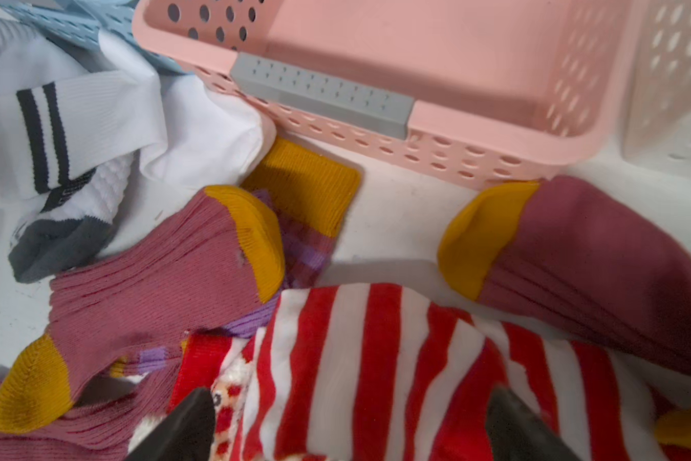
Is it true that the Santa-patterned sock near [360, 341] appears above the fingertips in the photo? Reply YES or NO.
YES
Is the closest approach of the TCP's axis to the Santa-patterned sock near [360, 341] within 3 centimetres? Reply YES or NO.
YES
